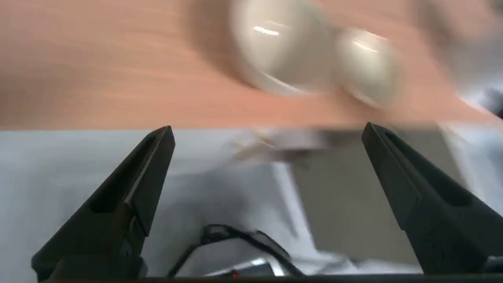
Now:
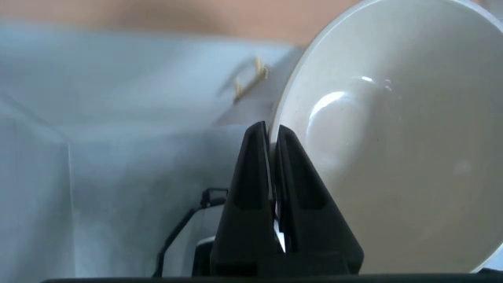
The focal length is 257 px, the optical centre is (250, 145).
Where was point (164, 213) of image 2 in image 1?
[165, 249]
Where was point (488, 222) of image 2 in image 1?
out of view
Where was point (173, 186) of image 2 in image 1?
[173, 222]
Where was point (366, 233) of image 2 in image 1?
out of view
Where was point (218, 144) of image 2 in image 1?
[217, 179]
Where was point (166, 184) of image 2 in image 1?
[167, 220]
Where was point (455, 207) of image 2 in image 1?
out of view
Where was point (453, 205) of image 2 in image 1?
out of view
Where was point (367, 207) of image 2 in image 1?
out of view
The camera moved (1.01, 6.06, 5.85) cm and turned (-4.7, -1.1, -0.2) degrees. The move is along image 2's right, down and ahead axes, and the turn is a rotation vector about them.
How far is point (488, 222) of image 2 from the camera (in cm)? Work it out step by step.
Same point in image 1: out of view, so can't triangulate
Estimated depth: about 13.6 cm
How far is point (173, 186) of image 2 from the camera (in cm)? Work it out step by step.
Same point in image 1: (173, 222)
Lens distortion: small
With the camera's turn undone = (173, 222) rotated by (4.7, 1.1, 0.2) degrees = (180, 199)
Disparity in y = 199 - 186 = 13 px
Pixels from centre = 199 - 145 = 54 px
Depth = (focal length * move down - pixels from centre * move ahead) / disparity = (257 * 6.06 - 54 * 5.85) / 13 = (1557.42 - 315.9) / 13 = 1241.52 / 13 = 95.5 cm
